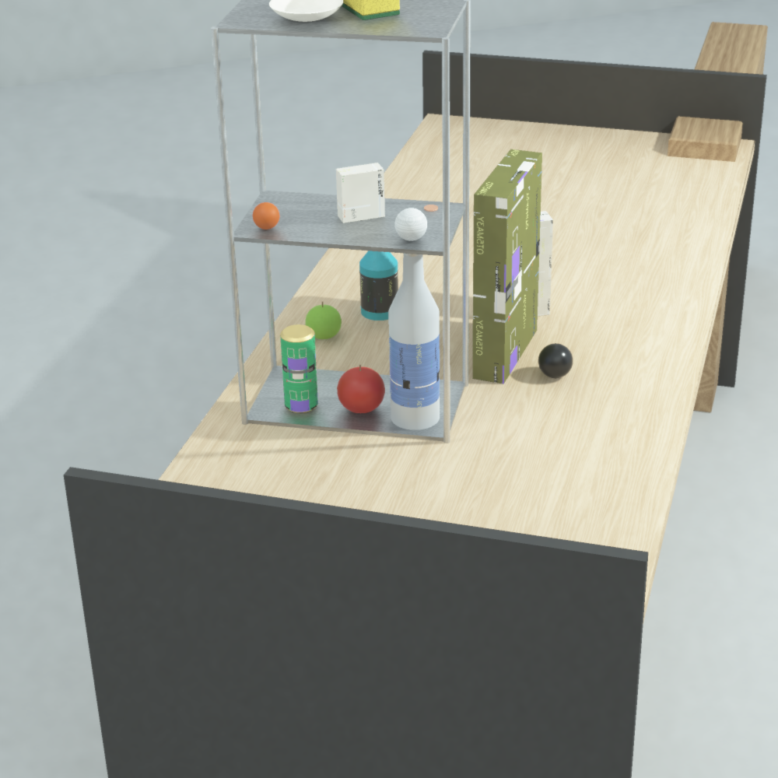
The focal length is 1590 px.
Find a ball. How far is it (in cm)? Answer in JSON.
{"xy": [411, 224], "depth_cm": 228.1}
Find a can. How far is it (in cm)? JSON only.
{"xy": [299, 368], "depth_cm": 246.1}
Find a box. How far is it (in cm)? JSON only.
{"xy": [360, 192], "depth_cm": 235.3}
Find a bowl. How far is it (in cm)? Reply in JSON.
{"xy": [305, 8], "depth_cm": 223.1}
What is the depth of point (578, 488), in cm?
232.1
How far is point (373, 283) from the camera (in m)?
2.750
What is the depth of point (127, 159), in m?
5.108
